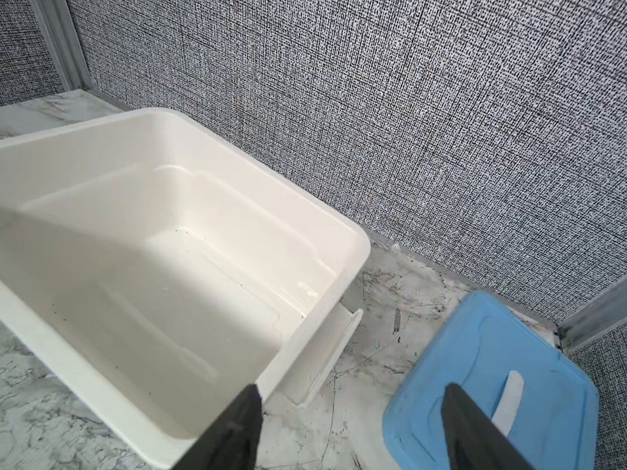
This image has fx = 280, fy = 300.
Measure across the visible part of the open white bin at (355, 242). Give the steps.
Real size ≈ 26.8 cm
Edge pixels: (48, 368), (216, 135)
Size in the image = √((216 - 48)² + (368 - 135)²) = 287 px
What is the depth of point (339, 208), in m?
0.618
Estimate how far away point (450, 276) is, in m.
0.566
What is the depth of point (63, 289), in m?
0.348
